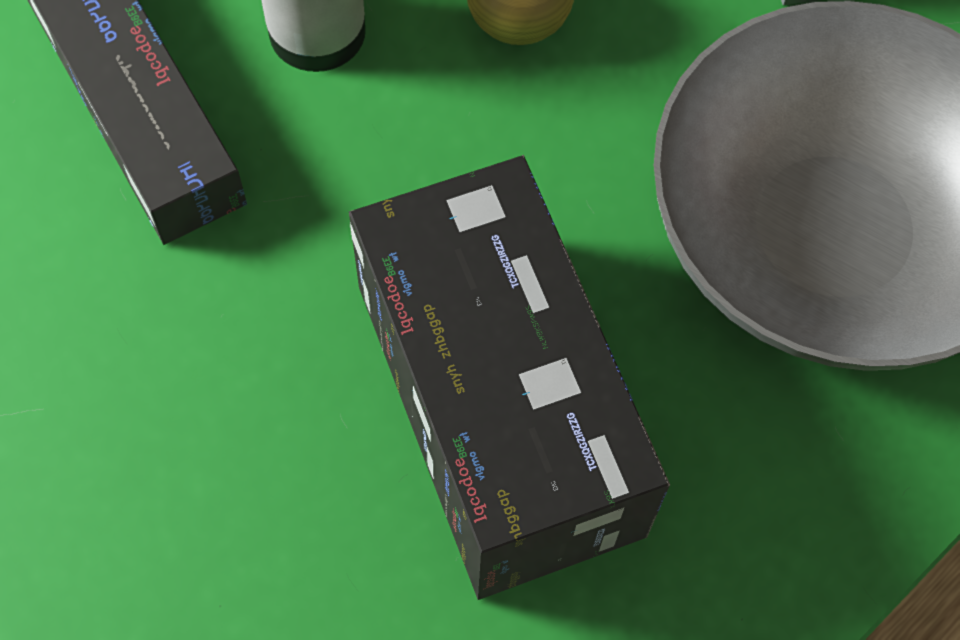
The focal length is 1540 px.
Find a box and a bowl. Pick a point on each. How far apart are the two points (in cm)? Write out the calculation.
Box: at (505, 376), depth ≈ 65.8 cm
Bowl: at (822, 182), depth ≈ 78.9 cm
Offset in the image plane ≈ 18.9 cm
Depth offset = 78.9 - 65.8 = 13.1 cm
Distance = sqrt(offset in the image plane^2 + depth offset^2) = sqrt(18.9^2 + 13.1^2) = 23.0 cm
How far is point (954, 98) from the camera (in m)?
0.779
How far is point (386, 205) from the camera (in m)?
0.690
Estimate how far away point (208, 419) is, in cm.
73.7
